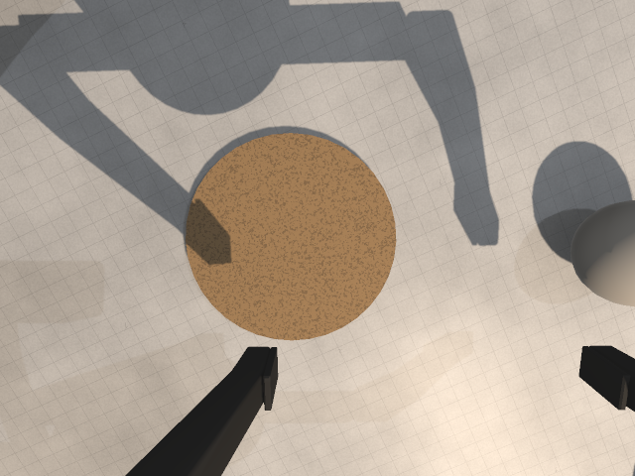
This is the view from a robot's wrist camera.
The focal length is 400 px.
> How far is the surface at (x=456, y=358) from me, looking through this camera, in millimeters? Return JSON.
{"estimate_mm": 192}
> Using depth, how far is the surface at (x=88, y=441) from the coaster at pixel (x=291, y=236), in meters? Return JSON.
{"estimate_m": 0.143}
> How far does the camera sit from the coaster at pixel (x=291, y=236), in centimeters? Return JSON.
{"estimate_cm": 17.7}
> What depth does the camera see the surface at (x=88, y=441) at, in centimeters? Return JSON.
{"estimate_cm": 19.6}
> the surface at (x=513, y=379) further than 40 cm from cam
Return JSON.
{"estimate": false}
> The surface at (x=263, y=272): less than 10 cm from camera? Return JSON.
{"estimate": false}
